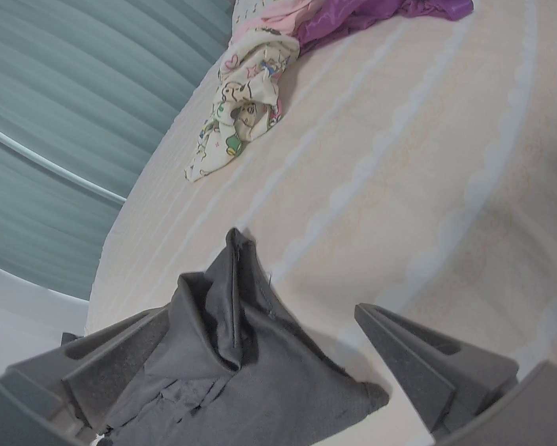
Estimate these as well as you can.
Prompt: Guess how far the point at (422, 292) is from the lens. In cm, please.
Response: 10.0 cm

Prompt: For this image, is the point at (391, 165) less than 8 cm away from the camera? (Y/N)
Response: N

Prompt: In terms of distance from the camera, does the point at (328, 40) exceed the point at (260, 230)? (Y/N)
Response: Y

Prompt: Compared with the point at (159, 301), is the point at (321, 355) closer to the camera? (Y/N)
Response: Y

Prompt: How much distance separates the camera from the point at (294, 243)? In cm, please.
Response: 17.0 cm

